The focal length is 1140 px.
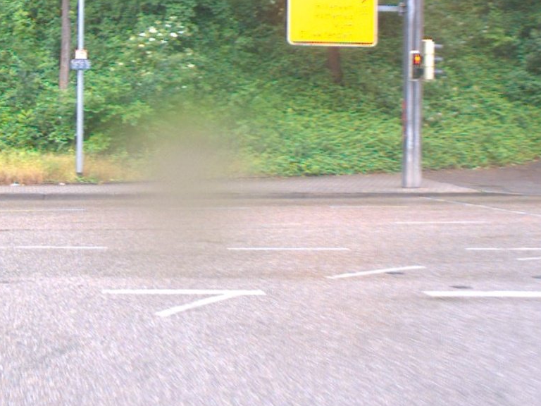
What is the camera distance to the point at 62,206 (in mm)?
20386

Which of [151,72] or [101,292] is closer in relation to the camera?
[101,292]

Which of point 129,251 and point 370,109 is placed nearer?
point 129,251

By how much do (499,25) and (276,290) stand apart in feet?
85.3

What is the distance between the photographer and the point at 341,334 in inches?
337

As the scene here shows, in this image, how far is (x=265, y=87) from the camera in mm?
31881

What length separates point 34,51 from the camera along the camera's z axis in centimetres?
3110

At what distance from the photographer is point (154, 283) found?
11.1 meters

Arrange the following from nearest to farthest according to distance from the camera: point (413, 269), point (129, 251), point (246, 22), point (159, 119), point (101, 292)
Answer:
point (101, 292) → point (413, 269) → point (129, 251) → point (159, 119) → point (246, 22)

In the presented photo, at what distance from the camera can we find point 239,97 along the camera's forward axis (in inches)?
1136

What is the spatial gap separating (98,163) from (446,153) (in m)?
9.39

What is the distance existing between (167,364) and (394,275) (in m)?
4.99

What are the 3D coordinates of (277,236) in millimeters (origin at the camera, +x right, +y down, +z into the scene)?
(88, 421, 15362)

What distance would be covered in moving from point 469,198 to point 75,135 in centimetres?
935

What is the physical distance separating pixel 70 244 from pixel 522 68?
2184cm

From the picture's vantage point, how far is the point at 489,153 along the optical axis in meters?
30.8

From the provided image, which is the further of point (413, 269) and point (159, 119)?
point (159, 119)

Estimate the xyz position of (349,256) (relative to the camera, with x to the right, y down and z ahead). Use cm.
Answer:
(91, 58, 1335)

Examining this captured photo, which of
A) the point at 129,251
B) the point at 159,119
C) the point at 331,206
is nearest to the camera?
the point at 129,251

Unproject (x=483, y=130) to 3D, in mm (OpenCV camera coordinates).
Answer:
(5836, -1913, 31630)

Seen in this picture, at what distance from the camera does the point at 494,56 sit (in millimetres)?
33931

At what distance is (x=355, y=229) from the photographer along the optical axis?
53.2 ft

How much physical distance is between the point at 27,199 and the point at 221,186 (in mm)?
4433
